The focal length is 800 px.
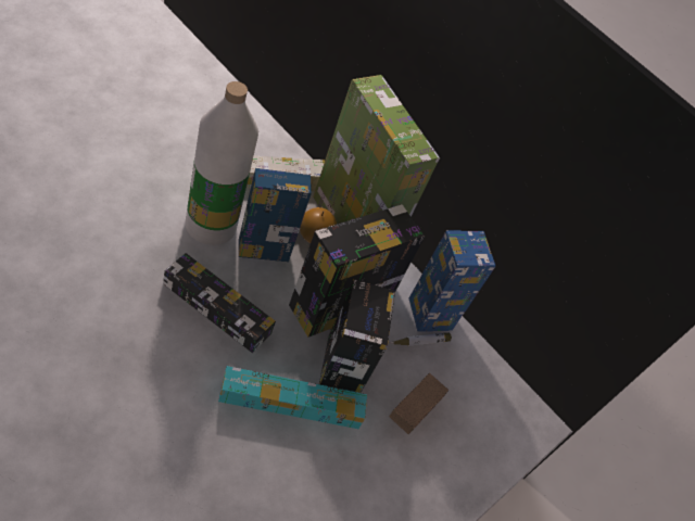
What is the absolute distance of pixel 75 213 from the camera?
1323mm

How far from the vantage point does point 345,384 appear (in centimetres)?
122.2

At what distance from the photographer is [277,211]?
4.139ft

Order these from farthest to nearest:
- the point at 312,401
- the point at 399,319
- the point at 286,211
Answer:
the point at 399,319, the point at 286,211, the point at 312,401

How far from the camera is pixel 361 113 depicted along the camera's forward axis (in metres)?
1.256

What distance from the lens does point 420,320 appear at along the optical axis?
1340 millimetres

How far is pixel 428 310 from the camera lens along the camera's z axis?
1309 mm

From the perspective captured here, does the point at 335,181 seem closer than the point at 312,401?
No

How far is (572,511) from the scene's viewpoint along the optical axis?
2052 mm

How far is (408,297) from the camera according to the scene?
139.0 cm

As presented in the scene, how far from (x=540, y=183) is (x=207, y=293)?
73.6cm

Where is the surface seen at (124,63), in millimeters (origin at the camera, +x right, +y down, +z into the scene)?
(-431, -381, 1557)

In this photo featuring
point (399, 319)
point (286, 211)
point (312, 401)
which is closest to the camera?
point (312, 401)

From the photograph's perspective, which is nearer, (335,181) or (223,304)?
(223,304)

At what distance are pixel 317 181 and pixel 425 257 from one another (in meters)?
0.593

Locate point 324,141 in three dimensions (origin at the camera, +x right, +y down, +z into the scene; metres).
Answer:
(-0.061, -0.309, 2.092)

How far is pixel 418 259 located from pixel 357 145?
759 millimetres

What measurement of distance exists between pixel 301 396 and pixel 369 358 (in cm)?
11.9

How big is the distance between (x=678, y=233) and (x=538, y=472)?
0.904 meters

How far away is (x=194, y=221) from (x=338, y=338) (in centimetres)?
33.3

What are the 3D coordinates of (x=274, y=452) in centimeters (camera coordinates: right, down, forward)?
(-10.6, 27.7, 116.4)

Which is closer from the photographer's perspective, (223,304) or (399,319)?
(223,304)

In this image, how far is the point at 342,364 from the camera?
46.39 inches
